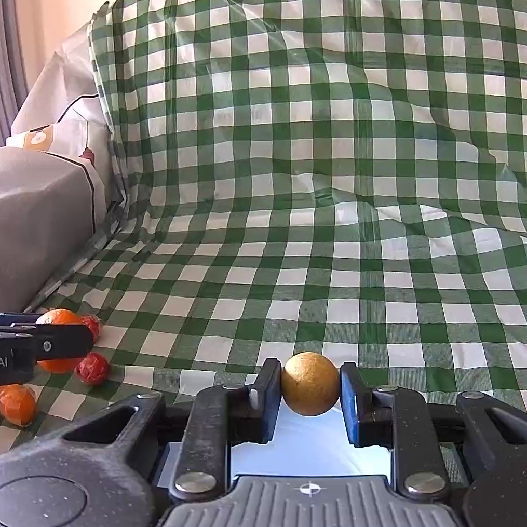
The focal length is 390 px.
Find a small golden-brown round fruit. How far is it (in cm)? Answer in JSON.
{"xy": [310, 383], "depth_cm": 12.2}
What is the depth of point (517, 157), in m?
0.518
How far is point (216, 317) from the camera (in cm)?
40.9
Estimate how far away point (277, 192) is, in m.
0.561
